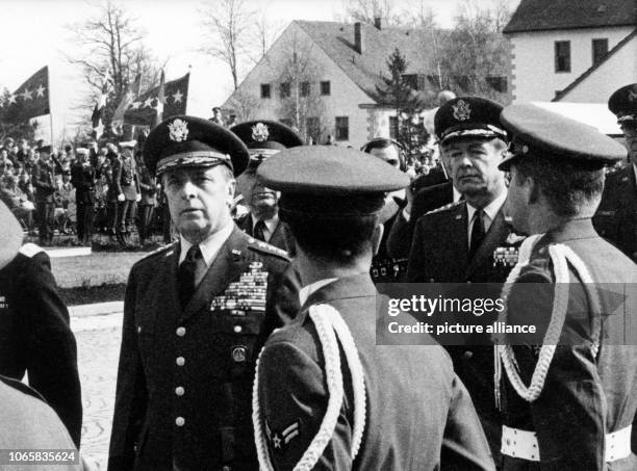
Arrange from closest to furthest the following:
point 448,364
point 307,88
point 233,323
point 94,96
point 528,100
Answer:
point 448,364, point 233,323, point 94,96, point 528,100, point 307,88

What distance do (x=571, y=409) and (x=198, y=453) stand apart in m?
1.25

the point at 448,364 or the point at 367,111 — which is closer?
the point at 448,364

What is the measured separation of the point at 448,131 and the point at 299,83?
6001 cm

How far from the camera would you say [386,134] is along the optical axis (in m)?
67.1

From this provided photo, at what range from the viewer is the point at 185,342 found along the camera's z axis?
11.7 ft

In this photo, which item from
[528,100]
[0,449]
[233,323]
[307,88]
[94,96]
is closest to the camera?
[0,449]

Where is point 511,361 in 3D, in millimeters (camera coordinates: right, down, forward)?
(601, 392, 3201)

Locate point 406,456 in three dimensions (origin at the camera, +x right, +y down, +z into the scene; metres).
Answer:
(0.20, 0.50, 2.34)

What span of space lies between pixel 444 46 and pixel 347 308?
218 ft

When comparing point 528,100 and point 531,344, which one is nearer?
point 531,344

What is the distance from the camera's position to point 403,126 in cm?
5616

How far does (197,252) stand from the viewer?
3.79 m

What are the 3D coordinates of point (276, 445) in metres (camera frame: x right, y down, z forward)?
(-0.09, 0.47, 2.29)

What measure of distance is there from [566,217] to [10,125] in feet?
83.9

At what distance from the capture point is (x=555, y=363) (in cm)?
304

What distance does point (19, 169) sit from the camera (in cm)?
2222

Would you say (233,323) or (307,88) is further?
(307,88)

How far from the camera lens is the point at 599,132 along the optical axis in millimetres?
3439

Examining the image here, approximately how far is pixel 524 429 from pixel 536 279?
50cm

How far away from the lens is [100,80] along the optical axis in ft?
110

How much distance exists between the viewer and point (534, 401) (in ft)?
10.1

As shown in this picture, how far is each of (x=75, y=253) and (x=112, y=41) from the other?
11.4 metres
